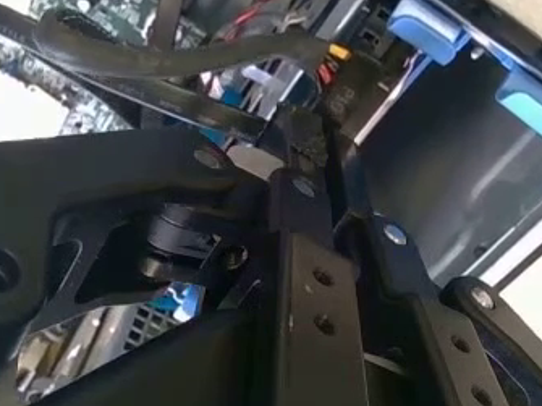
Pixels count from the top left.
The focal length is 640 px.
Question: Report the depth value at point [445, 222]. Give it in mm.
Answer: Approximately 205 millimeters.

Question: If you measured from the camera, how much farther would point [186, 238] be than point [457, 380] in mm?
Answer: It's 25 millimeters farther away.

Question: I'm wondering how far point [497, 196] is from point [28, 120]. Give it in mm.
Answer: 231 millimeters or so.

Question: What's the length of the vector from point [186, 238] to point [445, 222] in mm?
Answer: I get 119 millimeters.

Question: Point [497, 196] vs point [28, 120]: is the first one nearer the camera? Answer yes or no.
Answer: yes

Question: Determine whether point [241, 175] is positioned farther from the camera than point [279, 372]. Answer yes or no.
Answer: yes

